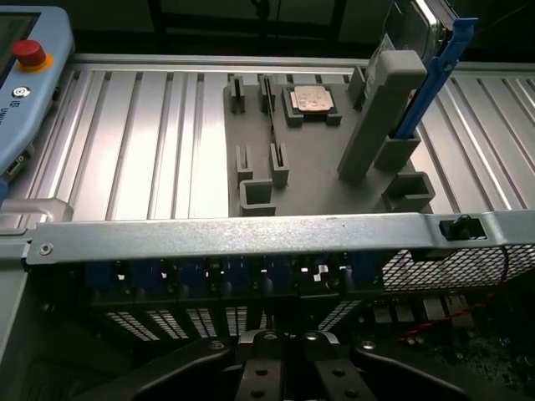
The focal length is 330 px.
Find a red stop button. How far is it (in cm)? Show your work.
Location: (28, 52)
Endpoints: (29, 40), (29, 66)
Apparent size = 66 - 40 = 26 px
True size ≈ 2.6 cm
Distance = focal length × true size / apparent size = 330 × 2.6 / 26 = 33.0 cm
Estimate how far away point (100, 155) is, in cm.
35.3
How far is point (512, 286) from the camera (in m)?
0.256
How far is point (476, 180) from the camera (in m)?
0.380
